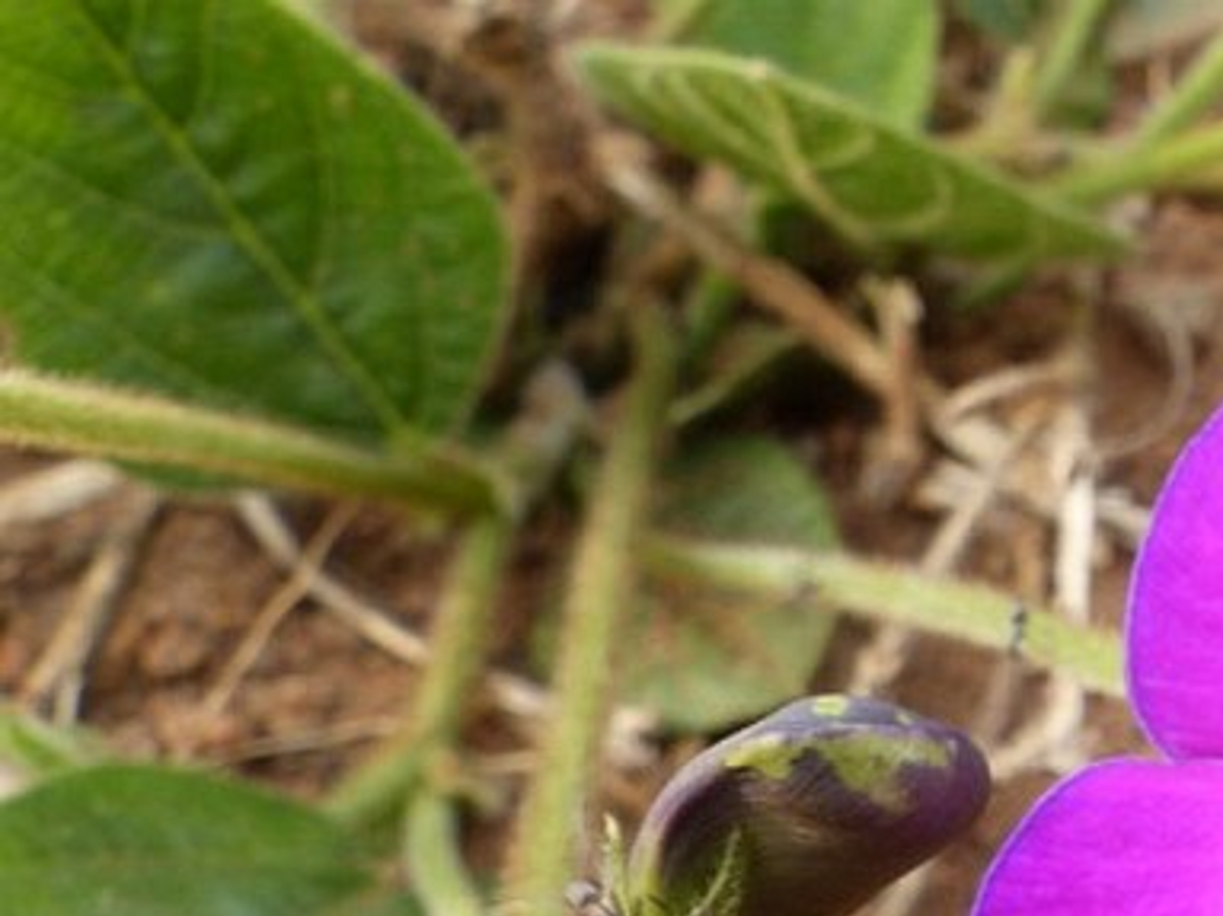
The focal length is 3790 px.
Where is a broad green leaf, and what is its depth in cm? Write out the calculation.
Position in the image: (835, 154)
Edge pixels: (579, 59), (1116, 250)
Span in the image = sqrt((1116 - 579)^2 + (250 - 59)^2) = 570 px
Physical span: about 1.7 cm
Distance from the camera = focal length * physical span / span in the image = 3790 * 1.7 / 570 = 11.3 cm
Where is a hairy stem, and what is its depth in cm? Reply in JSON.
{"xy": [557, 786], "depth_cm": 9.8}
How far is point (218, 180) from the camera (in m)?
0.104
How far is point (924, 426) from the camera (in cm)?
12.4
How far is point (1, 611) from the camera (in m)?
0.116
